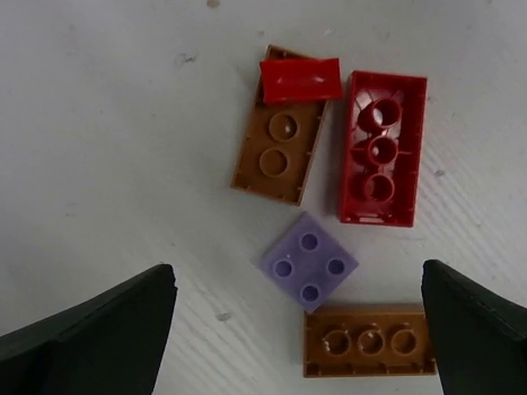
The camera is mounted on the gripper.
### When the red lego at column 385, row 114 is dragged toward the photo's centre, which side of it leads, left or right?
left

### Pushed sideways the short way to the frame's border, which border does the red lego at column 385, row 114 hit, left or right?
right

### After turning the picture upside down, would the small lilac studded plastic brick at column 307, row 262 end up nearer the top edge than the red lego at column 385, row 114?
yes

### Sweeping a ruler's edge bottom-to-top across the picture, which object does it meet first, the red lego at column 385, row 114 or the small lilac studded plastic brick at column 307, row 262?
the small lilac studded plastic brick

